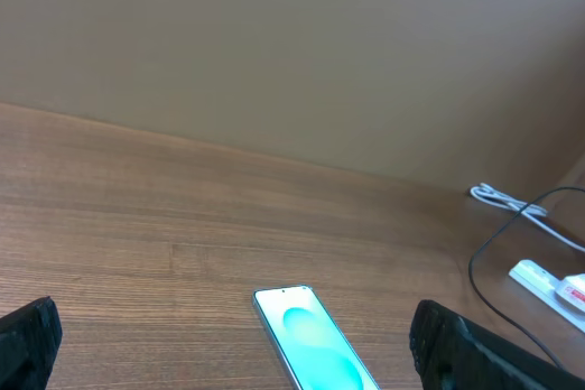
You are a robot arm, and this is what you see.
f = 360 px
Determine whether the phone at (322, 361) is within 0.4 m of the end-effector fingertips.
Yep
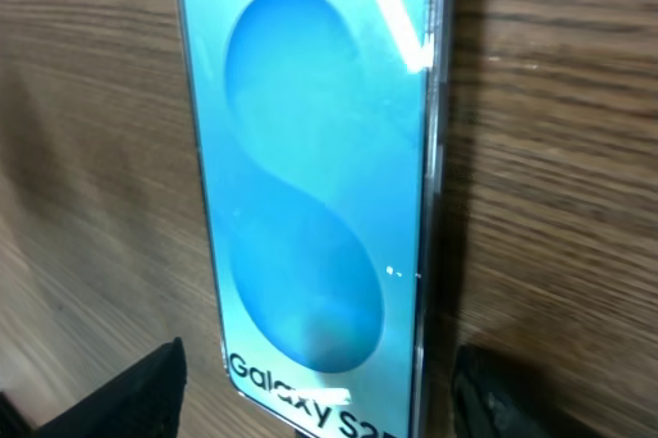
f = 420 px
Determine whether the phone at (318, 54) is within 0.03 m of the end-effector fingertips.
Nope
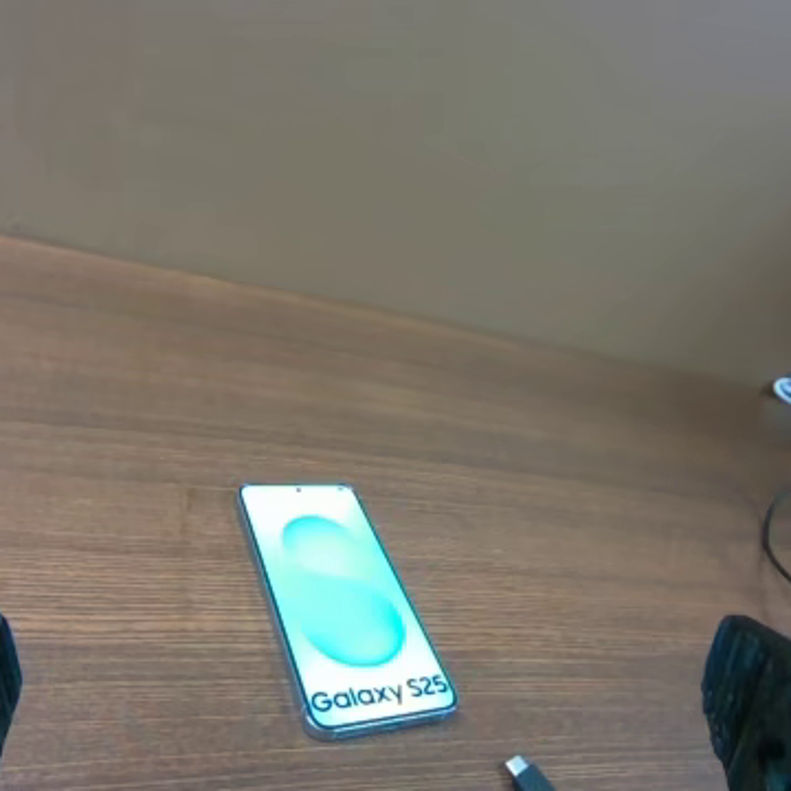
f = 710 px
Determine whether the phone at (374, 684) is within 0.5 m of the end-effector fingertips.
Yep
